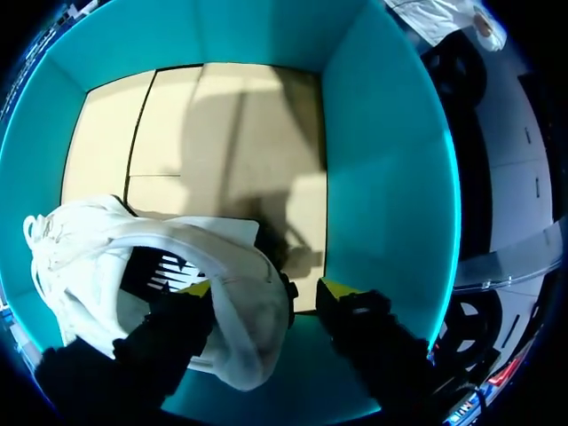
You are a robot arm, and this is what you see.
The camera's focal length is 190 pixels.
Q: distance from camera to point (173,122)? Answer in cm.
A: 15.8
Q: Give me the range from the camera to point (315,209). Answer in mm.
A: 182
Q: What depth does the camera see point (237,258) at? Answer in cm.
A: 8.8
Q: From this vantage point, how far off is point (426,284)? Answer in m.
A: 0.064
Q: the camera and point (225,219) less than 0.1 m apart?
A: No
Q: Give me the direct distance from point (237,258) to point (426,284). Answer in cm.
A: 9.5
